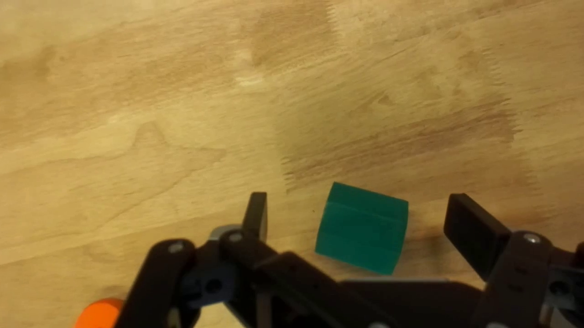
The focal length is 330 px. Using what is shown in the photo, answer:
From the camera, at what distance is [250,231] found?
0.12 metres

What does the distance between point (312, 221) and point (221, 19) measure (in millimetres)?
151

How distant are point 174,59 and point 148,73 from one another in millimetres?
21

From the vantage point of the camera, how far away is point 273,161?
206 millimetres

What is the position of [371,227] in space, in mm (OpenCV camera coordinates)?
(36, 28, 153)

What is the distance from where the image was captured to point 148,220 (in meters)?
0.21

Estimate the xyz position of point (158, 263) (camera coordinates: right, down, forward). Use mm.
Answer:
(-40, 29, 99)

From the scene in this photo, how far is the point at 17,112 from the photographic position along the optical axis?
0.808ft

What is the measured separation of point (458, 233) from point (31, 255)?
259mm

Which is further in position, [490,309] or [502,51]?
[502,51]

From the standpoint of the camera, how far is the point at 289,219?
7.79 inches

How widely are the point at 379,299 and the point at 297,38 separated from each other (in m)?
0.18

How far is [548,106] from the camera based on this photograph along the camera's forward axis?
0.609ft

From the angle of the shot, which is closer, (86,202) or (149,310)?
(149,310)

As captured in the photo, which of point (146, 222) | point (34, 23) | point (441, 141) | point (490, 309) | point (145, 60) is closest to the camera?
point (490, 309)

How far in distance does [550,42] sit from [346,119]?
0.12m

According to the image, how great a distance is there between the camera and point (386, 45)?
0.21 metres

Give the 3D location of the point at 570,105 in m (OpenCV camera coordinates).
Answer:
(0.152, -0.033, 0.184)

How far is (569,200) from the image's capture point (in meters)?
0.17

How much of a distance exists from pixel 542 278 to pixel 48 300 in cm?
26.2

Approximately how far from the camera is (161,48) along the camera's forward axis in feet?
0.77

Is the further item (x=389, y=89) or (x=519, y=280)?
(x=389, y=89)

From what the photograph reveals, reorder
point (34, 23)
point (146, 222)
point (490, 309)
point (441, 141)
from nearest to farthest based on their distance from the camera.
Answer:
point (490, 309) < point (441, 141) < point (146, 222) < point (34, 23)
